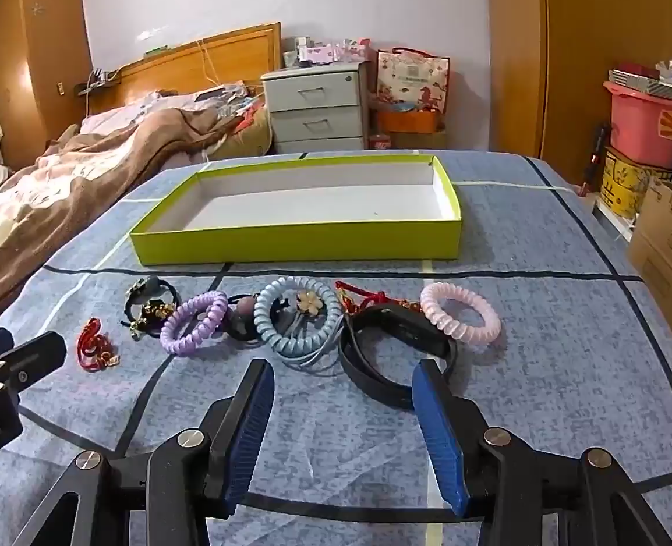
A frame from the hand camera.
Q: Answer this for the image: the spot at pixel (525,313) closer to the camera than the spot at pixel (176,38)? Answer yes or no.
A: Yes.
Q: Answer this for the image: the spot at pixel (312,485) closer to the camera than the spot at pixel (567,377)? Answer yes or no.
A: Yes.
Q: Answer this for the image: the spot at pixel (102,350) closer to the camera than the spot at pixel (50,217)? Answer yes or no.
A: Yes.
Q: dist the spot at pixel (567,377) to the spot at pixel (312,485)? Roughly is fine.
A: About 0.14 m, straight-line.
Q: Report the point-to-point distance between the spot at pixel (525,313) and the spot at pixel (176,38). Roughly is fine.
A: It's about 2.28 m.
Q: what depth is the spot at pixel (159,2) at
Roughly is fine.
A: Estimated at 1.51 m.
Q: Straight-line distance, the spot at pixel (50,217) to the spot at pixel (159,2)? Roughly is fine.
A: Around 1.80 m.
